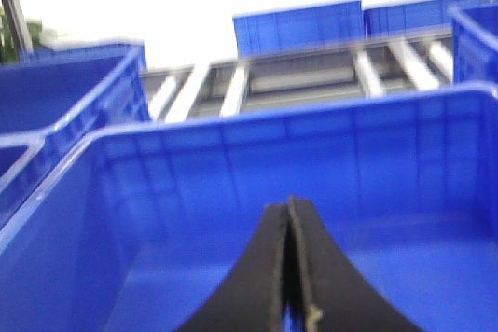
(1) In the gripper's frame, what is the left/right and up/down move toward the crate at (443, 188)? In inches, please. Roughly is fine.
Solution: 7 inches right; 7 inches down
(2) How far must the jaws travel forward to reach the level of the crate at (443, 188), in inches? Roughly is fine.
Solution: roughly 13 inches
